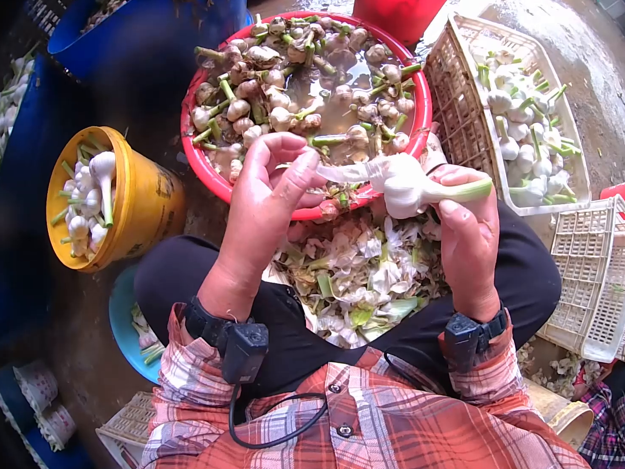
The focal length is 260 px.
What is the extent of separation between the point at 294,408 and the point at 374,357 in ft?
0.631

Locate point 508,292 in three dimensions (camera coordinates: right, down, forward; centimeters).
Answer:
(25.9, 8.0, 27.5)

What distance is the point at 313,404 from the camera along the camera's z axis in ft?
0.800

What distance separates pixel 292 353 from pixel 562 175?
0.782 meters

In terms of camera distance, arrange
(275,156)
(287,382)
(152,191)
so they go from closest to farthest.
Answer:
(275,156) < (287,382) < (152,191)

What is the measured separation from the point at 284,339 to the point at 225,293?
0.166m

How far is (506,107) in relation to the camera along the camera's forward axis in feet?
1.281

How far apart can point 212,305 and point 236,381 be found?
0.264ft

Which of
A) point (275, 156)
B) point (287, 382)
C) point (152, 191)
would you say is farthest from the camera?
point (152, 191)

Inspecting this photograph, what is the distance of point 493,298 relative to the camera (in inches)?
8.87

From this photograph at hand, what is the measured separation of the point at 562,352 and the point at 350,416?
3.933 feet

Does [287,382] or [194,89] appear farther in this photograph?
[194,89]

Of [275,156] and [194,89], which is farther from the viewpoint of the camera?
[194,89]

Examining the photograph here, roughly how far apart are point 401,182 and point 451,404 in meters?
0.210

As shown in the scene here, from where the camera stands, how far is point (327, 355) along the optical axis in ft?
1.253

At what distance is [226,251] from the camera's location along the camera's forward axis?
22.2cm

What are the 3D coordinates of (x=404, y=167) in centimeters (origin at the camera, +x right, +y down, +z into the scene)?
(8.3, -6.1, 22.4)

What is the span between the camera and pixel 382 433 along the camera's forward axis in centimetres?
17.0

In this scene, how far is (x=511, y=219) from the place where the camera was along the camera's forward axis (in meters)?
0.358

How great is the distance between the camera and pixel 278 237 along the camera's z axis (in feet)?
0.717

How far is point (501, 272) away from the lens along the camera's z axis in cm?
30.2

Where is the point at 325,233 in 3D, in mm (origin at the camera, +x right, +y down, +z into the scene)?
(32, -1, 633)
